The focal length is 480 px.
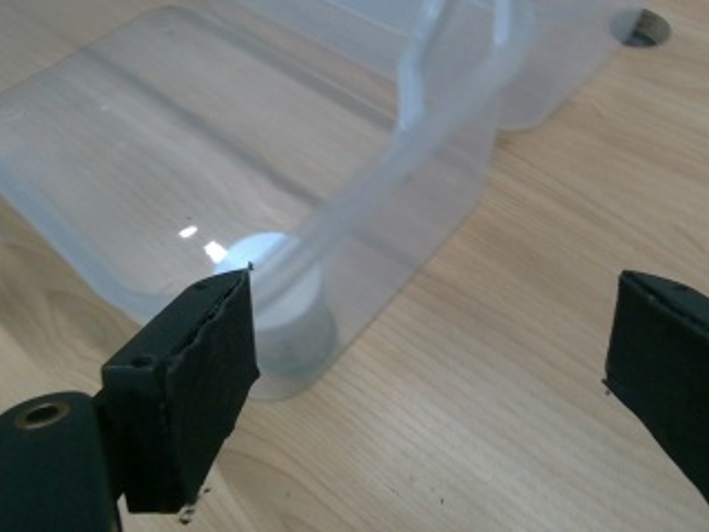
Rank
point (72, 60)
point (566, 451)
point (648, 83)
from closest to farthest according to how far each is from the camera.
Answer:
point (566, 451) < point (648, 83) < point (72, 60)

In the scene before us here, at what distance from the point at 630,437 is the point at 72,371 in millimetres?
248

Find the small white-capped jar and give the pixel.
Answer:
(280, 300)

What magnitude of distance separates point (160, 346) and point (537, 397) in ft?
0.579

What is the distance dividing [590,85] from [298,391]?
26.5 centimetres

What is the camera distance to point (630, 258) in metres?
0.234

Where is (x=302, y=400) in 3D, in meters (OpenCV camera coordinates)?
(-0.022, 0.059, 0.213)

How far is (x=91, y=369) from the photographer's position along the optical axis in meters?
0.231

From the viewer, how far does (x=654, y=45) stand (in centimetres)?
31.9

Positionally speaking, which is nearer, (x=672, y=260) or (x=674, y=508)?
(x=674, y=508)

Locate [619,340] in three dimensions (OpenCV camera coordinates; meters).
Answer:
(0.050, 0.014, 0.088)

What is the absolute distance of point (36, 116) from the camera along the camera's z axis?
0.329 metres

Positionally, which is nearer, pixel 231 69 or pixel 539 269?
pixel 539 269

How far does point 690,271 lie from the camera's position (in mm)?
227

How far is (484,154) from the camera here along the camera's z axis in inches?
8.94

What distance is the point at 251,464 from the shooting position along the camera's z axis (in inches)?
7.90

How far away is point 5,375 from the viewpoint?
234mm

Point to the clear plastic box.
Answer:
(142, 142)

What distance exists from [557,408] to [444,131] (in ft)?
0.415
